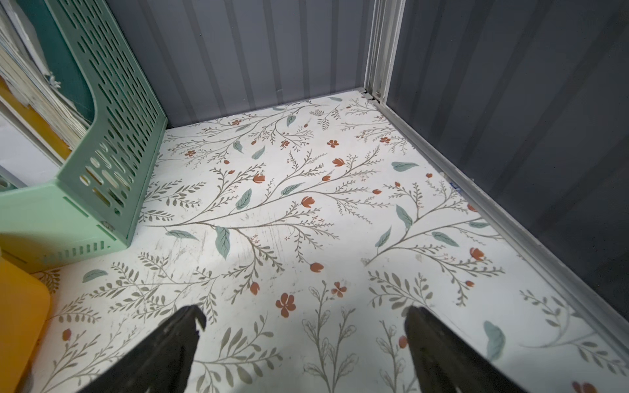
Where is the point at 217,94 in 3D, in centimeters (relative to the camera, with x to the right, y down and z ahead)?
(-16.2, -17.1, 41.3)

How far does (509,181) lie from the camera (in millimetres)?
253

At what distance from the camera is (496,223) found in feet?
0.77

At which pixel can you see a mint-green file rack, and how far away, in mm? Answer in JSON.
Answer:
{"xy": [102, 152], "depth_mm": 223}

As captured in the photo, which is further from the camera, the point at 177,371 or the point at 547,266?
the point at 547,266

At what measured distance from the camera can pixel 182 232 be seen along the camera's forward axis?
0.798ft

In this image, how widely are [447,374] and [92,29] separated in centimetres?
41.3

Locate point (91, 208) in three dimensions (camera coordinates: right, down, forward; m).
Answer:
(-0.188, 0.013, 0.195)

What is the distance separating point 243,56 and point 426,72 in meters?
0.31

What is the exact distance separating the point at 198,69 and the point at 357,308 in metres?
0.42

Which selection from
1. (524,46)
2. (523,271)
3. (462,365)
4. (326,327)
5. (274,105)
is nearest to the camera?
(462,365)

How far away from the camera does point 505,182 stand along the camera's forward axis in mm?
258

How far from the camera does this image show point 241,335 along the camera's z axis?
0.573 feet

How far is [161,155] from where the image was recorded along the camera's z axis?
34.4 centimetres

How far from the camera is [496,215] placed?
9.53 inches

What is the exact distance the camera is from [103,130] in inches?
9.18

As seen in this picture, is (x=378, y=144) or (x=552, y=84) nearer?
(x=552, y=84)

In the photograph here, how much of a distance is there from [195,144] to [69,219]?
7.63 inches
